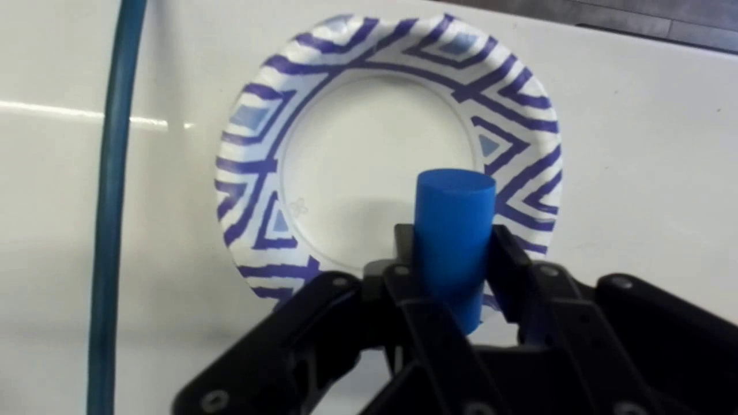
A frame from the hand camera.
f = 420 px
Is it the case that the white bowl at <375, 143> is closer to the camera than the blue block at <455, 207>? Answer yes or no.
no

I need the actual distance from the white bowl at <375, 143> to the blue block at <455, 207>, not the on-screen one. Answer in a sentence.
The vector from the white bowl at <375, 143> to the blue block at <455, 207> has a length of 7.4 centimeters.

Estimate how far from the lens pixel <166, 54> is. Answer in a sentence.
Pixel <166, 54> lies at roughly 18.5 centimeters from the camera.

